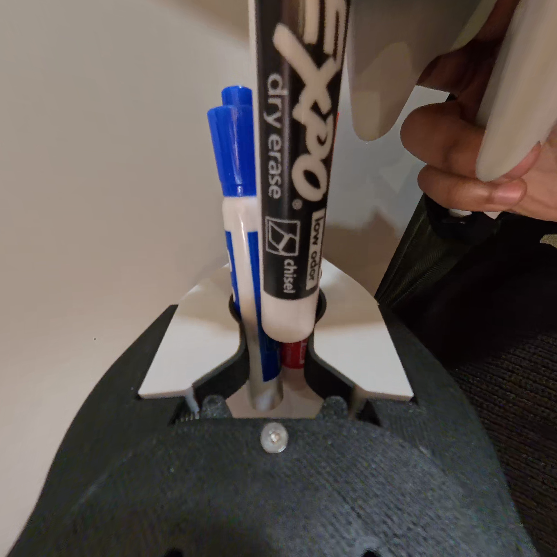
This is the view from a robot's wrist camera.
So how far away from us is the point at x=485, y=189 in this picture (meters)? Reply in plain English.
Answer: The point at x=485, y=189 lies at roughly 0.100 m from the camera.
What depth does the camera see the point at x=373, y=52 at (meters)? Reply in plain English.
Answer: The depth of the point at x=373, y=52 is 0.075 m.
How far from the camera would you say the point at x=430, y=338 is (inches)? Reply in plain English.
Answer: From the lens, the point at x=430, y=338 is about 8.9 in away.
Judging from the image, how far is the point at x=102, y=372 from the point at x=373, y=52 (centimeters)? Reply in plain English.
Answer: Measured in 3D, the distance from the point at x=102, y=372 to the point at x=373, y=52 is 21.3 cm.
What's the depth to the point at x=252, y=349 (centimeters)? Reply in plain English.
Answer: The estimated depth of the point at x=252, y=349 from the camera is 9.3 cm.
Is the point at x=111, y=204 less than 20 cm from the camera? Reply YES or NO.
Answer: YES.
